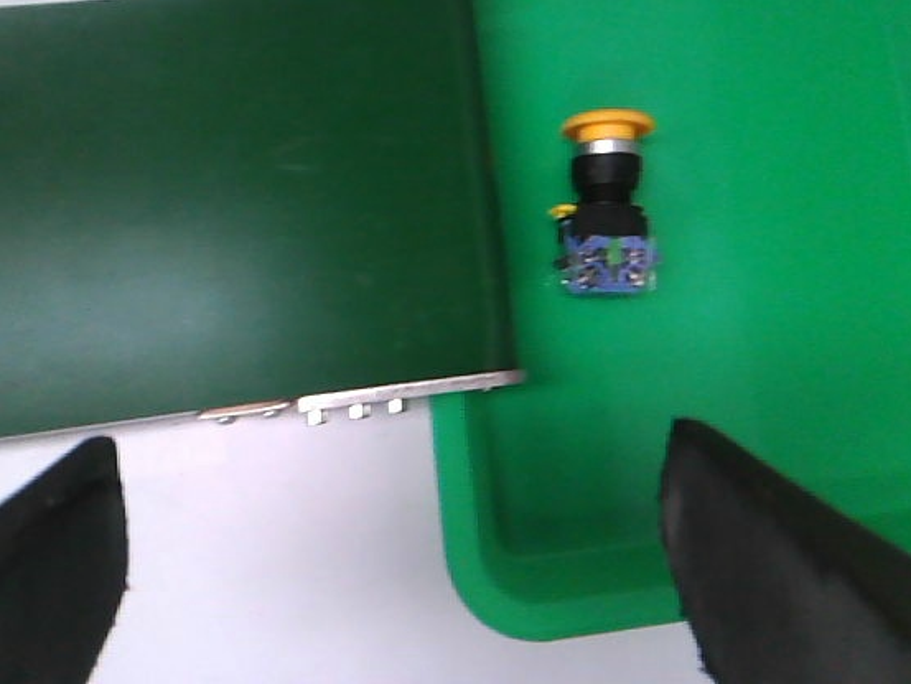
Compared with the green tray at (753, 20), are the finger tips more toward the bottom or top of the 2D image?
bottom
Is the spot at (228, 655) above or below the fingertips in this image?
below
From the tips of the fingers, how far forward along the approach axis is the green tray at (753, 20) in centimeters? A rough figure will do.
31 centimetres
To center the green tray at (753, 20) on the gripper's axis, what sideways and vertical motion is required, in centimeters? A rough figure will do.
right by 17 centimetres, up by 5 centimetres
